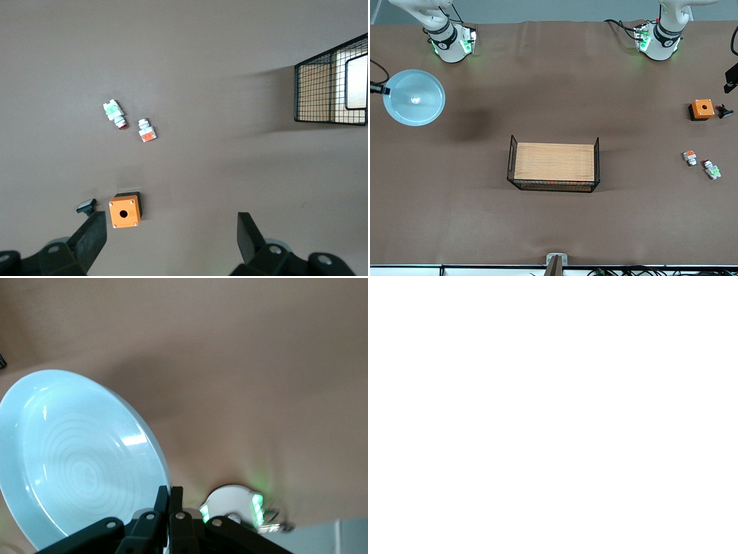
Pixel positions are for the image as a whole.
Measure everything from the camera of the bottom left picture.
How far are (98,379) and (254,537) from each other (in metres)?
0.49

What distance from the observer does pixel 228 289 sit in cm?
41.9

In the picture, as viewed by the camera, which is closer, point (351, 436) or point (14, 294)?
point (14, 294)

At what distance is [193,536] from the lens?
0.09 metres

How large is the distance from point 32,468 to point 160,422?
36.4cm

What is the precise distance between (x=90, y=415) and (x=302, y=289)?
1.481ft

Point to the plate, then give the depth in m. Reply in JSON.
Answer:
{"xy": [80, 456], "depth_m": 0.190}

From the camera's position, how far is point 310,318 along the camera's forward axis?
17.29 inches

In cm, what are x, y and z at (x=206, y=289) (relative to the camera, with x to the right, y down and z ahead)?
(3.9, -24.3, 42.0)

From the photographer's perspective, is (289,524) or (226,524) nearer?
(226,524)

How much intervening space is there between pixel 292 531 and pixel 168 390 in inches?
25.22

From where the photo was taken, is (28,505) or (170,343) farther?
(170,343)

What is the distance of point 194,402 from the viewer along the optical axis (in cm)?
53.1

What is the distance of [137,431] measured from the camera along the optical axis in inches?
6.38

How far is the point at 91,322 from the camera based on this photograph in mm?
451

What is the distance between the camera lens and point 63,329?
458 millimetres

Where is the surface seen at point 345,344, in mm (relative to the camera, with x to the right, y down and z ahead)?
(335, -152, 460)

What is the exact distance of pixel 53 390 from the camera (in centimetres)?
17.4
